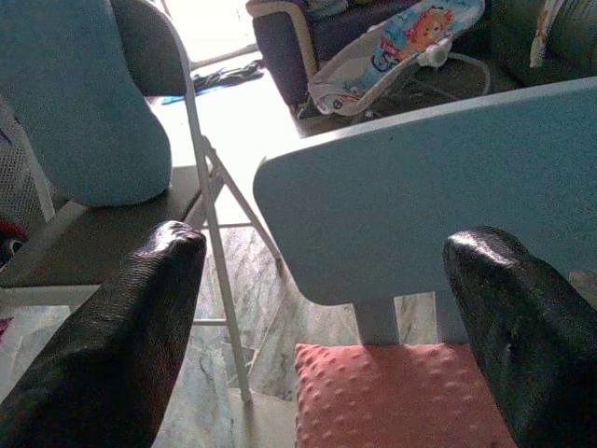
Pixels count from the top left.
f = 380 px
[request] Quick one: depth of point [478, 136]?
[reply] I'd estimate 313 millimeters.
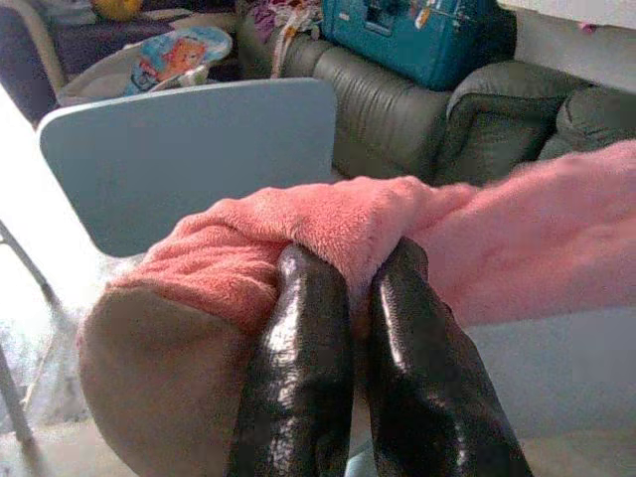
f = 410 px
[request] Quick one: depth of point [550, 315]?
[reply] I'd estimate 104 millimeters.
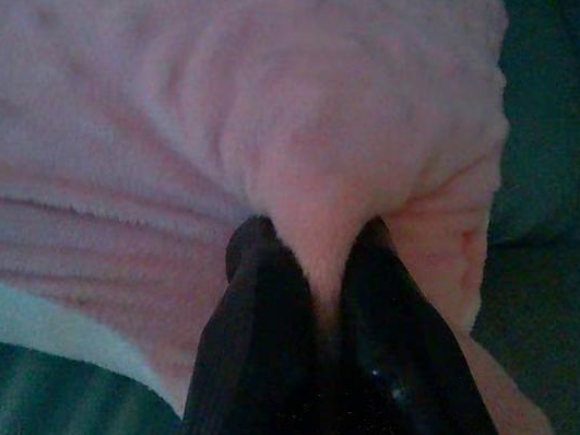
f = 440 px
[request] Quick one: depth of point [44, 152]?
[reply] I'd estimate 98 millimeters.
